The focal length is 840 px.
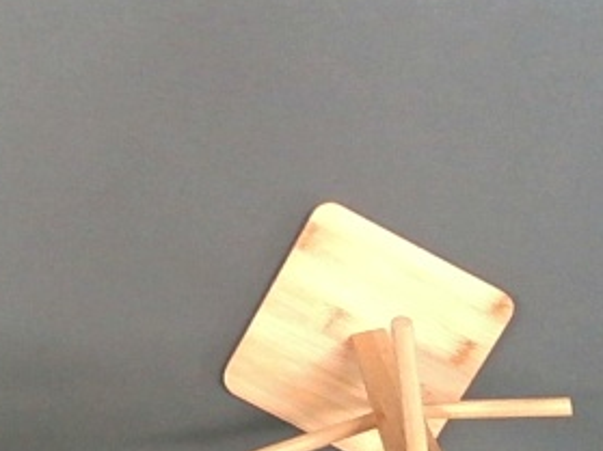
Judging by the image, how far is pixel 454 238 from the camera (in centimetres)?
62.5

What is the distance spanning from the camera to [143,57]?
59.0cm

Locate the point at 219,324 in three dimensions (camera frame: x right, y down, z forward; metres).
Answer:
(-0.063, 0.074, 0.626)

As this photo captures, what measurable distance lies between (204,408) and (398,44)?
0.305 metres

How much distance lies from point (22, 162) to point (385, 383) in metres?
0.302

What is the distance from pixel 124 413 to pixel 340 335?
0.577 ft

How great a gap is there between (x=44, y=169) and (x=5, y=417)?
19.9 centimetres

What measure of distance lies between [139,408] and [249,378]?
0.294ft

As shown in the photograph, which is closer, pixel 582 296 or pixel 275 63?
pixel 275 63

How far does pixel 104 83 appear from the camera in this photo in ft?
1.940

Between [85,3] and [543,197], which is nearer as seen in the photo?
[85,3]

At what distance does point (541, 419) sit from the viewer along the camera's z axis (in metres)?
0.652

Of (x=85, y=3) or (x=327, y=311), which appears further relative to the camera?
(x=327, y=311)

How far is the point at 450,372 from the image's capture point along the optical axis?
632mm

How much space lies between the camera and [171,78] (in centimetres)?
59.4

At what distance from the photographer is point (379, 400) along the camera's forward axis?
0.509 m

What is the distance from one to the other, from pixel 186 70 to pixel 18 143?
0.445ft

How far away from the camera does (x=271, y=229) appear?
617 mm

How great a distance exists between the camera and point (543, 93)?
2.006 feet

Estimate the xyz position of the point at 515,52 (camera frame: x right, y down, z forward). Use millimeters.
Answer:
(146, -120, 606)

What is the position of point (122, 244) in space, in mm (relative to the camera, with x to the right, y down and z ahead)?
(-134, 15, 612)
